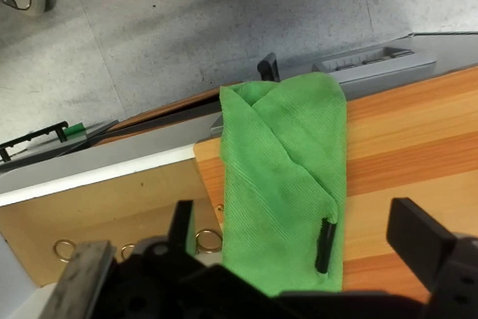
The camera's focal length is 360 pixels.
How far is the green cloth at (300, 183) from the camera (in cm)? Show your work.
True size ≈ 9.5 cm
Edge pixels: (225, 185), (345, 183)
Size in pixels = √((345 − 225)² + (185 − 183)²) = 120 px
Distance = focal length × true size ÷ size in pixels = 360 × 9.5 ÷ 120 = 28.5 cm
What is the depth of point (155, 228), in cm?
45.7
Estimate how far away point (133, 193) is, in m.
0.44
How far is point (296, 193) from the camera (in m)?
0.28
